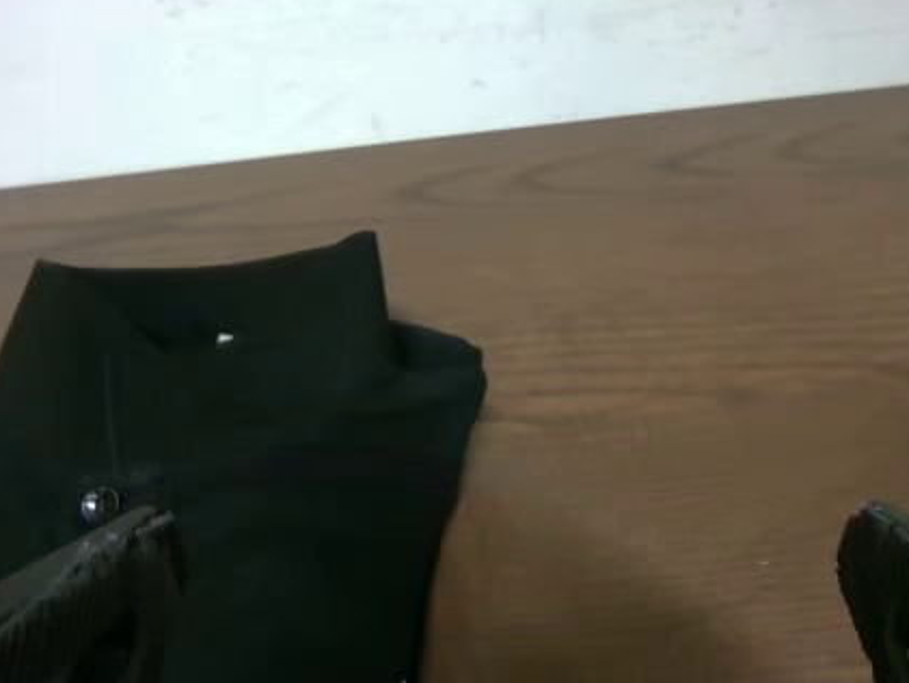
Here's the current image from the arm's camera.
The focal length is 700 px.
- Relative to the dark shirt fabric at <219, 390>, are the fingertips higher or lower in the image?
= lower
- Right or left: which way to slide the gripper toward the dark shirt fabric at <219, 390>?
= left
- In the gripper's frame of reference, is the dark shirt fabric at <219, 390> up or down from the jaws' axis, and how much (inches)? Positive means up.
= -3.1
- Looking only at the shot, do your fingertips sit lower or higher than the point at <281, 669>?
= higher
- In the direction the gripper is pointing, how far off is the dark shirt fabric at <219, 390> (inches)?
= 6.1
